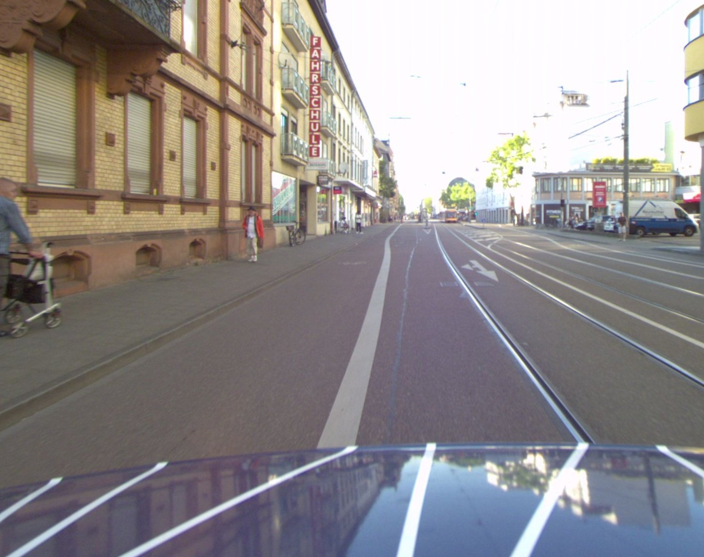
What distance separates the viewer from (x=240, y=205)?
49.7ft

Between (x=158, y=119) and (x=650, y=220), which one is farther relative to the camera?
(x=650, y=220)

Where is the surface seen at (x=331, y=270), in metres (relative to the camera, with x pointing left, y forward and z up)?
(0.50, 14.23, 0.29)

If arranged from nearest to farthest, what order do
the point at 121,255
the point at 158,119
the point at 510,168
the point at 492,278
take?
the point at 121,255, the point at 158,119, the point at 492,278, the point at 510,168

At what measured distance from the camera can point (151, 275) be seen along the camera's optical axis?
35.1ft

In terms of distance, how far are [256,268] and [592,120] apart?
54.1m

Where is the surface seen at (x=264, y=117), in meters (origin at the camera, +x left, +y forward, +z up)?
(3.17, 17.06, 6.06)

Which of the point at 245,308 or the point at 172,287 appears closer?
the point at 245,308

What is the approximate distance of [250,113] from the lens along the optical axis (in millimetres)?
15687

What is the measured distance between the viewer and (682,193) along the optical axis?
148ft

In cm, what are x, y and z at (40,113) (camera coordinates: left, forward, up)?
(482, 785, 268)

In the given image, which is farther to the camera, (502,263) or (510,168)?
(510,168)

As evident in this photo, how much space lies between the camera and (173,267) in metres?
11.5

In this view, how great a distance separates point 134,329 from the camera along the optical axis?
7.11m

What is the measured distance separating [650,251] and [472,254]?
9562 mm

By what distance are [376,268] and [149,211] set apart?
21.5 feet

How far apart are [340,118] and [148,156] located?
2692cm

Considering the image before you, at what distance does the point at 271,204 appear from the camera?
18325mm

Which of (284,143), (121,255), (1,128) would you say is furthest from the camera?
(284,143)

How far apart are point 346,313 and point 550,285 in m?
5.40

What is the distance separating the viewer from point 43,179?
26.2ft

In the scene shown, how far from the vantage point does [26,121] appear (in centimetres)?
741

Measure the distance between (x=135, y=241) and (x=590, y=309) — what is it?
907cm
